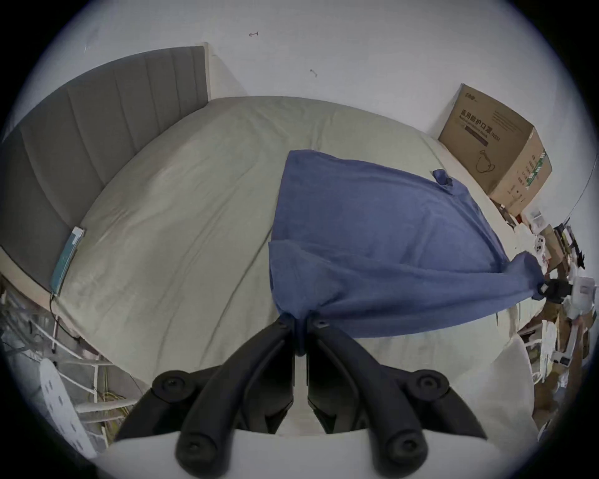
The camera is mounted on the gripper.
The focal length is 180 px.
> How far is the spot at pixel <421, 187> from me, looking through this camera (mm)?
360 mm
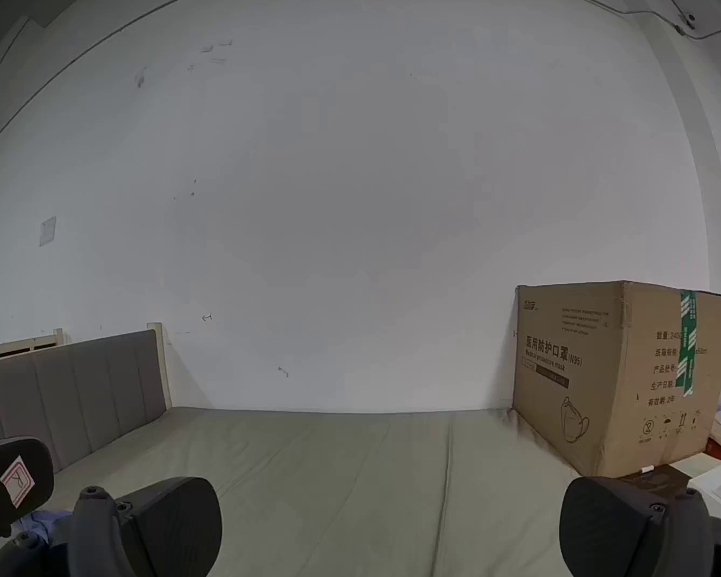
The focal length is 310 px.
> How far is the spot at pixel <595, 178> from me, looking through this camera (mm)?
1064 mm
